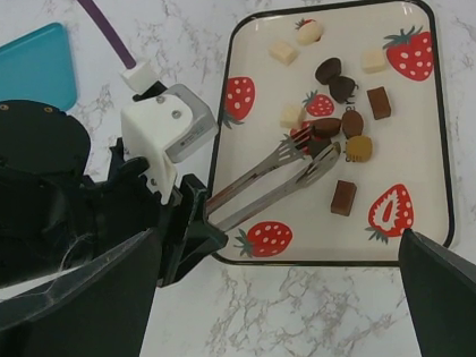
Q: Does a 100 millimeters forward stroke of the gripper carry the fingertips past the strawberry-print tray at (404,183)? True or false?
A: false
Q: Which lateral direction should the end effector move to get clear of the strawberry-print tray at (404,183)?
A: left
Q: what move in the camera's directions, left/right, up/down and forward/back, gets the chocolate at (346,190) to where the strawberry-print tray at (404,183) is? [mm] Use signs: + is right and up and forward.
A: [63, 8, 3]
